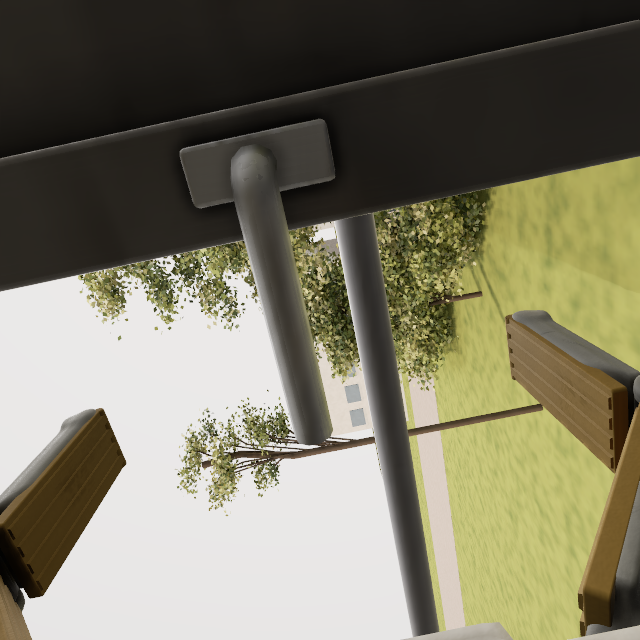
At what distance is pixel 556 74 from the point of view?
0.727 feet

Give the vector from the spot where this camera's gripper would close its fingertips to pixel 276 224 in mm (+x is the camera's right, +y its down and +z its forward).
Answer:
(-12, -62, 9)

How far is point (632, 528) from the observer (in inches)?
2.91

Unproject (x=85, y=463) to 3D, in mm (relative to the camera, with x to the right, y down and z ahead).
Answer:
(-75, 46, 150)

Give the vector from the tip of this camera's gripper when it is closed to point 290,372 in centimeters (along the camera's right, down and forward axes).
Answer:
(-0.8, -0.3, 2.9)

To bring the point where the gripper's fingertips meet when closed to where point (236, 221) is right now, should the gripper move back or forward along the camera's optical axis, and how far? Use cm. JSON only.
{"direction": "forward", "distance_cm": 6.6}

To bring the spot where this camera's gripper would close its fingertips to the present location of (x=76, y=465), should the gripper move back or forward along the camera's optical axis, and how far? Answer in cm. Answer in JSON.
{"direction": "back", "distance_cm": 2.4}

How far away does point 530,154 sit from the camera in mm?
233

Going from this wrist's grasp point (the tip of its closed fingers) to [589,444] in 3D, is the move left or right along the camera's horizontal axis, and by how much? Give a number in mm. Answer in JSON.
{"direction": "right", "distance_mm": 75}

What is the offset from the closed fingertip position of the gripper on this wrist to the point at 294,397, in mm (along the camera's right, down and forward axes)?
(-7, 8, 34)

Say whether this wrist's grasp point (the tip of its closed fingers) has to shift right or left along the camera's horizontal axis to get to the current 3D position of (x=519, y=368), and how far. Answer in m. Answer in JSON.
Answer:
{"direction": "right", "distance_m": 0.071}

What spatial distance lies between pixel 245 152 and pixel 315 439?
0.12 meters

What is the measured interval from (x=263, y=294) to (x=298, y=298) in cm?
1.4

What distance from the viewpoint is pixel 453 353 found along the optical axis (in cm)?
1896.7

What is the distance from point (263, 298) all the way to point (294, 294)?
1.3cm

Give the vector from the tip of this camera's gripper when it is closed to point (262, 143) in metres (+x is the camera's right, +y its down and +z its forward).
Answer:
(-0.022, -0.107, 0.046)

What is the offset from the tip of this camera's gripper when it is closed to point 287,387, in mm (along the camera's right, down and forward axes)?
(-10, 4, 34)

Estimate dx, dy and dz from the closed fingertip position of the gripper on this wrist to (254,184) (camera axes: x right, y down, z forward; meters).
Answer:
(-0.020, -0.076, 0.004)

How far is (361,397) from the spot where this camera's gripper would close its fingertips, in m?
37.27

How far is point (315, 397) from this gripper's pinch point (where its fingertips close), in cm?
3.6
